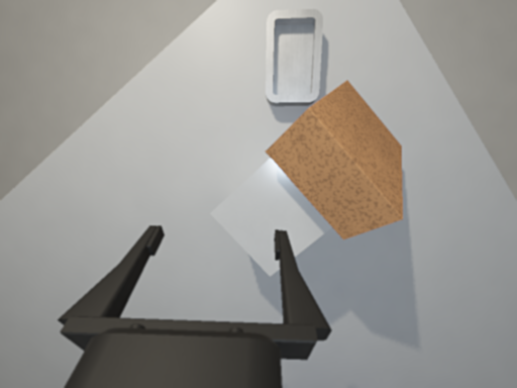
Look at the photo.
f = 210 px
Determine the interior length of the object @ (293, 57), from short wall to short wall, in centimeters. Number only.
8.3
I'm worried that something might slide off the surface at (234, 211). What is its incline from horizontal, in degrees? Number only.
0
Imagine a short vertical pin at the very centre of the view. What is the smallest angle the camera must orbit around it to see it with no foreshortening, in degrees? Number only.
79
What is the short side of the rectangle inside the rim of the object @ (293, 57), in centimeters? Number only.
4.7
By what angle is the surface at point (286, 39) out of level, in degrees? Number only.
0
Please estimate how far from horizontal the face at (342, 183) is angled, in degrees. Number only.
34
